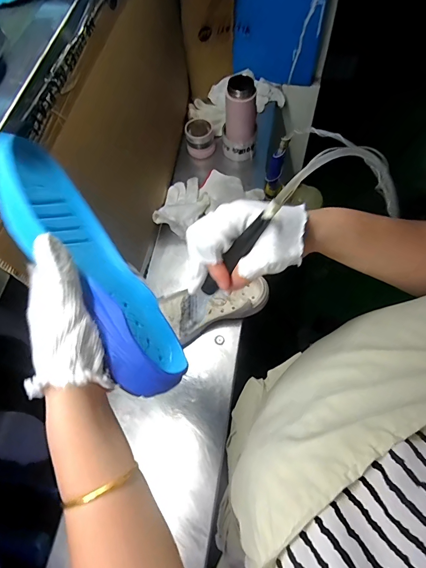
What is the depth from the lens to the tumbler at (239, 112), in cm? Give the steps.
Edges: (244, 74), (237, 161)
Physical span parallel to the image plane ≈ 19.1 cm
Apparent span = √((244 - 237)² + (161 - 74)²) = 87 px
Focal length ≈ 350 px
Depth = focal length × physical span / apparent span = 350 × 19.1 / 87 = 76.8 cm
